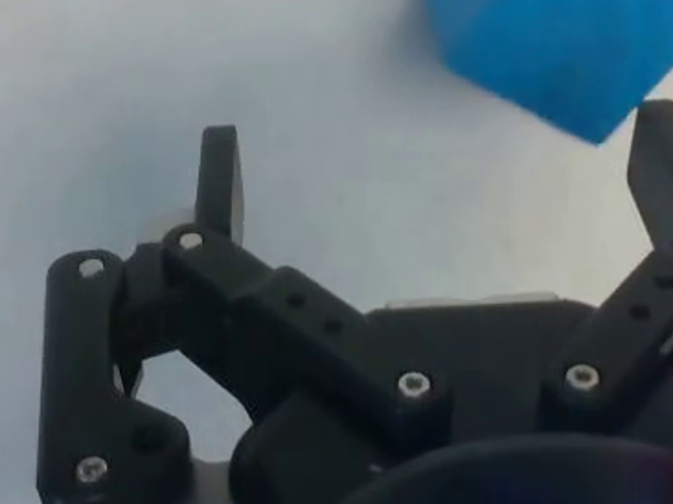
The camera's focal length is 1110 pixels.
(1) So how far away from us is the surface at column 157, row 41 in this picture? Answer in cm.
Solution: That's 31.7 cm.
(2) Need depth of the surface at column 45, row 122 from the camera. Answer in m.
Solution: Approximately 0.330 m.
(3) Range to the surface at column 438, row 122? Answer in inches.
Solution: Its depth is about 13.3 in.
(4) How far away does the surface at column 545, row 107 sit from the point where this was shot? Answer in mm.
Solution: Roughly 276 mm.
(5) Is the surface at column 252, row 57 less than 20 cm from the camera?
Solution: No.
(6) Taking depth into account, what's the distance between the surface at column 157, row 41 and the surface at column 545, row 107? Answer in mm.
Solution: Close to 112 mm.
